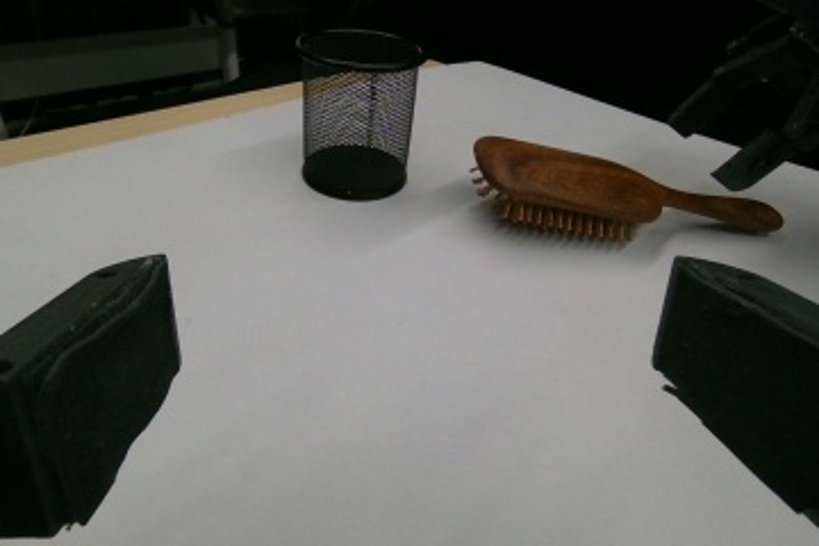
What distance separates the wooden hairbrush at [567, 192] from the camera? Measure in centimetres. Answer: The range from the camera to the wooden hairbrush at [567, 192] is 31.8 cm.
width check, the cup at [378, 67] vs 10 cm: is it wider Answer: no
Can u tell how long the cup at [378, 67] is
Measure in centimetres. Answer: Taking its longest dimension, the cup at [378, 67] measures about 12.7 cm.
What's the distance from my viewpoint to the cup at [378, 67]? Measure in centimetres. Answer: Looking through the camera, the cup at [378, 67] is about 30.7 cm away.
